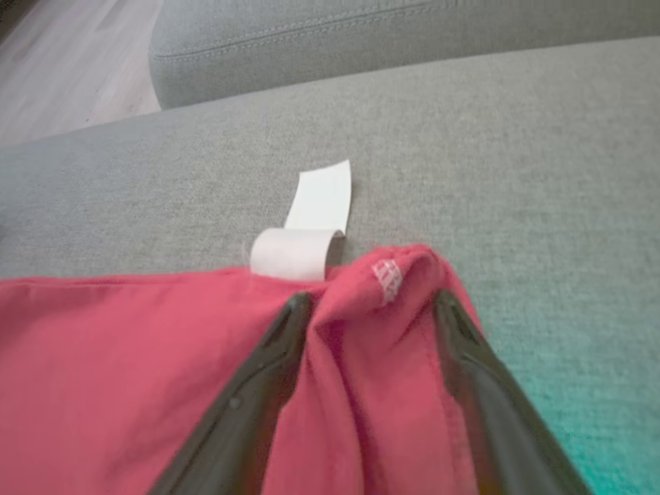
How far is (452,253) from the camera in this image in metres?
0.11

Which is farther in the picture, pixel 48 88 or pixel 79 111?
pixel 48 88

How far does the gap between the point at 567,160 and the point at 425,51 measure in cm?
20.2

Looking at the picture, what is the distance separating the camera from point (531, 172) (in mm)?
118

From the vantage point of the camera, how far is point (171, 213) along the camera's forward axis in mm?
169

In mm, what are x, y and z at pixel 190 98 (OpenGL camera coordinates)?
(-141, 150, -370)

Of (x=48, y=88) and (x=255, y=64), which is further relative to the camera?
(x=48, y=88)

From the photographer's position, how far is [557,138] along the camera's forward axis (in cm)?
12.2

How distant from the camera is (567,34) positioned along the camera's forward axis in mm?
239

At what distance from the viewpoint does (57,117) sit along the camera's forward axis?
1.22 meters

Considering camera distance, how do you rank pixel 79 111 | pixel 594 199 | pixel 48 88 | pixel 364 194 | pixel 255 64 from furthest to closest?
pixel 48 88, pixel 79 111, pixel 255 64, pixel 364 194, pixel 594 199

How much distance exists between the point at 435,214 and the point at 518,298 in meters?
0.04

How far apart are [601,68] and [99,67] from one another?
1578mm

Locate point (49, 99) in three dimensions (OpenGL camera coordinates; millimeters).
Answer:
(-996, 526, -1315)

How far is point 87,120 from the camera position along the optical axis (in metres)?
1.12

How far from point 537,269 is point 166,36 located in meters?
0.43

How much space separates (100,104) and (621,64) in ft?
4.47

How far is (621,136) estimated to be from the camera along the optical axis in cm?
11.4

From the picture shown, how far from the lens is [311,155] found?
0.529ft

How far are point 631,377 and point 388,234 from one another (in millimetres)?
82

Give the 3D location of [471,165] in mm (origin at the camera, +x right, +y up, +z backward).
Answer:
(54, 32, -128)

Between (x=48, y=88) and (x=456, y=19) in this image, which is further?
(x=48, y=88)

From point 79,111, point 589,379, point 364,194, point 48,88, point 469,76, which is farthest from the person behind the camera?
point 48,88
